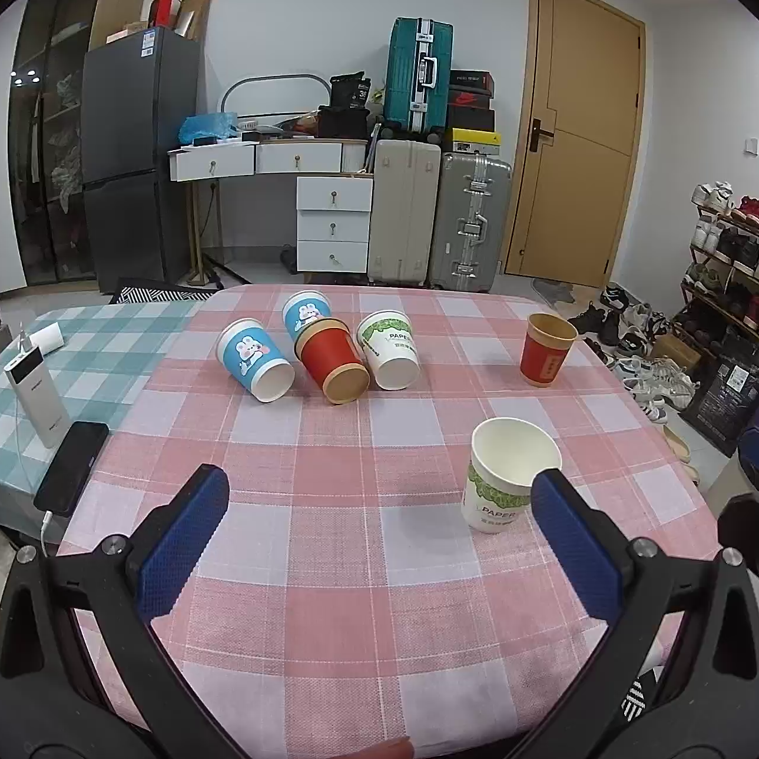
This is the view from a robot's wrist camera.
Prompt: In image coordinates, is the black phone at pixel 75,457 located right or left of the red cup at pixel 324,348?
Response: left

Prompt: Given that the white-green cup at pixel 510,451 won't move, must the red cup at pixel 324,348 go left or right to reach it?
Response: right

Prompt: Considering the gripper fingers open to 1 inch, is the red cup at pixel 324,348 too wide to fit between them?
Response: yes

